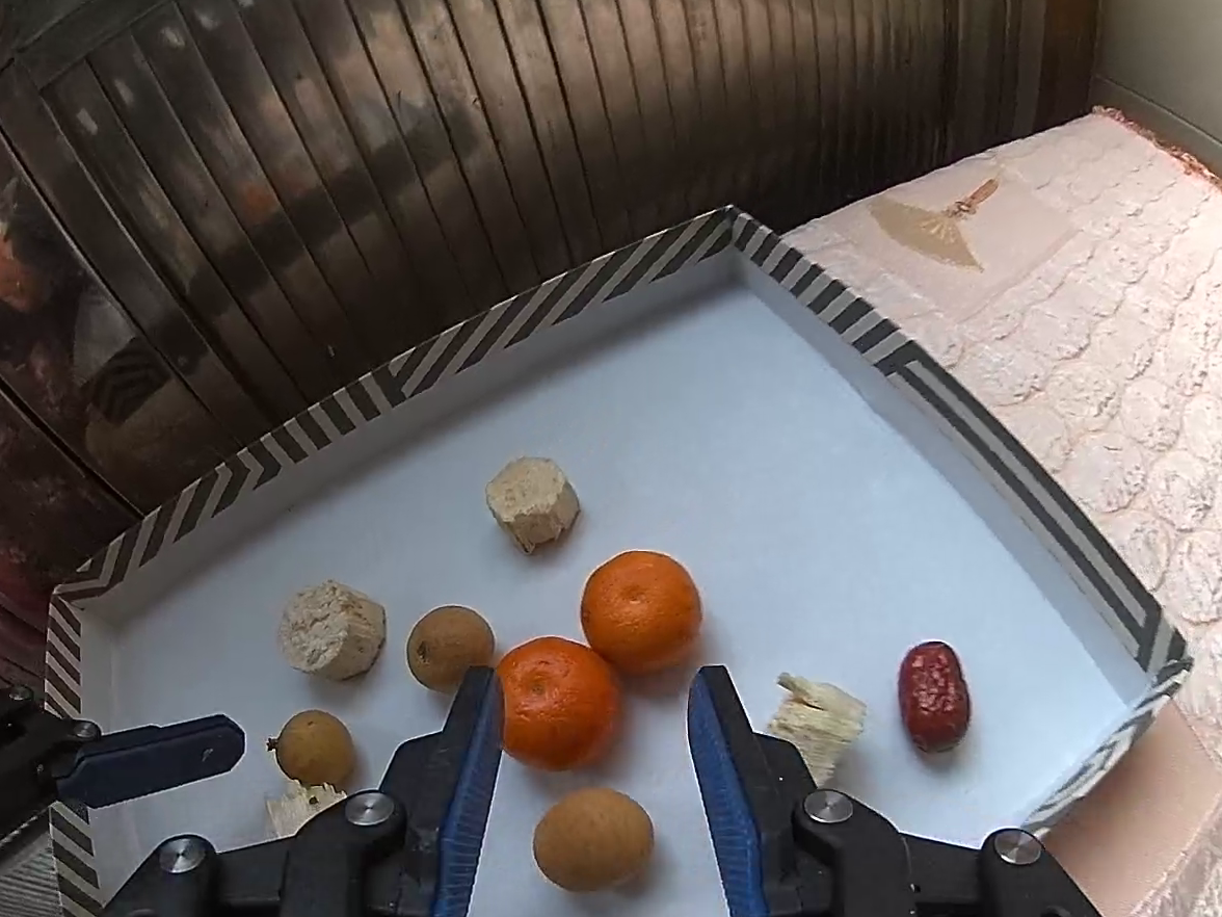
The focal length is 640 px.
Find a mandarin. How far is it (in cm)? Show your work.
Pixel: (559, 688)
Endpoints: (554, 637), (565, 769)
Size in pixels = sqrt((565 - 554)^2 + (769 - 637)^2) = 132 px
Physical size ≈ 3.3 cm
Distance = focal length * physical size / size in pixels = 640 * 3.3 / 132 = 16.0 cm
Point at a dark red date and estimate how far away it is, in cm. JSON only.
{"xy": [934, 703], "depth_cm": 13.7}
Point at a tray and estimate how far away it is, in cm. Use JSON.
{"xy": [733, 412], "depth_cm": 21.7}
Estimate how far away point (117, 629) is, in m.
0.23
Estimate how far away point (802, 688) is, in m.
0.14
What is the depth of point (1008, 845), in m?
0.06
